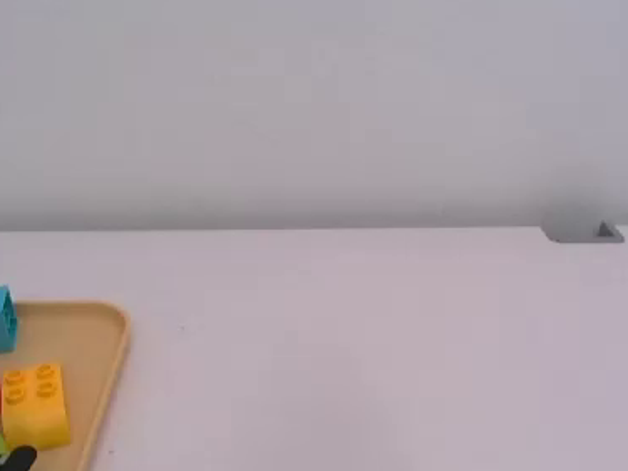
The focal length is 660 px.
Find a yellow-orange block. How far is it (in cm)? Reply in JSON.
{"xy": [34, 399], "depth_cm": 35.3}
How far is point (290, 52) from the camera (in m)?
0.517
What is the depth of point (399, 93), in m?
0.537
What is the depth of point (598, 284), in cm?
49.5
